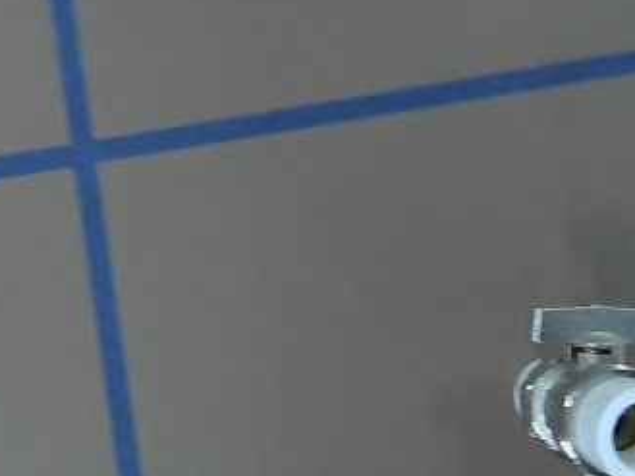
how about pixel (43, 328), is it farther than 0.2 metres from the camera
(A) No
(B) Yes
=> B
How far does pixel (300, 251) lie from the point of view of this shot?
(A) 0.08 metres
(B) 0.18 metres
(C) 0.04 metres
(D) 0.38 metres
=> D
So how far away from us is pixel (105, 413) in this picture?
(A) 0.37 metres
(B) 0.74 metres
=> A
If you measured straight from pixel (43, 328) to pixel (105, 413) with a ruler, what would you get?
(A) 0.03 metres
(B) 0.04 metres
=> B
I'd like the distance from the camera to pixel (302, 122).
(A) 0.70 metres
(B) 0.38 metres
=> B
